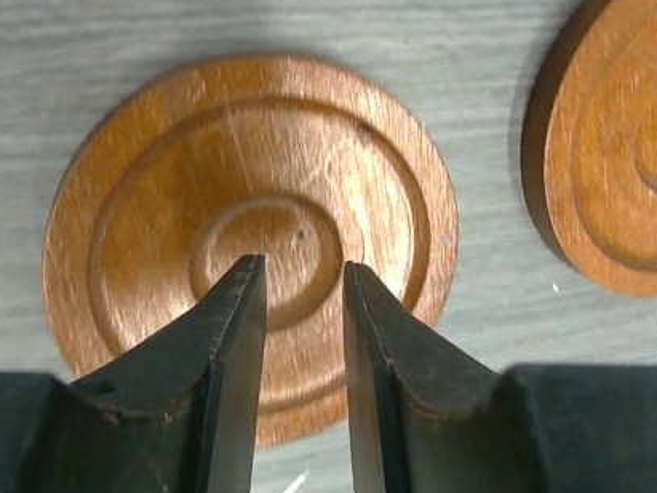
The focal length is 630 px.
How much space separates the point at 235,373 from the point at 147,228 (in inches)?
2.53

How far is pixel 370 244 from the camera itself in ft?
0.562

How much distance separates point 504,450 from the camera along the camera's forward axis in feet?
0.136

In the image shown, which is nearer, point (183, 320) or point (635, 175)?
point (183, 320)

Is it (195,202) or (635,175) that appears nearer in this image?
(195,202)

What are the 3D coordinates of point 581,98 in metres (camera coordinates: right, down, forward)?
(0.070, -0.041, 0.173)

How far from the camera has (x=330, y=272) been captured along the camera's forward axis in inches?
6.81

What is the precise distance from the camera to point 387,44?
160 millimetres

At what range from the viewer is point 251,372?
0.123m

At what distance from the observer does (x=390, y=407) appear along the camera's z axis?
0.234 ft

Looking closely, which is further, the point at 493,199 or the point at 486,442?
the point at 493,199

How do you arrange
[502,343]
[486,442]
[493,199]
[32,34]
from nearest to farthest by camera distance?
[486,442] → [32,34] → [493,199] → [502,343]

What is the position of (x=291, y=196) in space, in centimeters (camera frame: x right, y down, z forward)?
(-0.9, -1.3, 16.0)

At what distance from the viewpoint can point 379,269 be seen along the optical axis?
0.175 m

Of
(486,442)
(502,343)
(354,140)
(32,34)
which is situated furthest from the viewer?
(502,343)

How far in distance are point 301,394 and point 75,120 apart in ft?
0.315

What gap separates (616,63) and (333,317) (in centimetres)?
10.7

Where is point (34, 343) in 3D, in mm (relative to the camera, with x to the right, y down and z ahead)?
(-76, 25, 161)

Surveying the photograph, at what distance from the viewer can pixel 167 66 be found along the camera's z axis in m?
0.145

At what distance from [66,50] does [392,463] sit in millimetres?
117

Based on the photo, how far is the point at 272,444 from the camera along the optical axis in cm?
18.4

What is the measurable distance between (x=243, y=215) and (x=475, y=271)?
78 millimetres

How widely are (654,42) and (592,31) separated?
24 millimetres
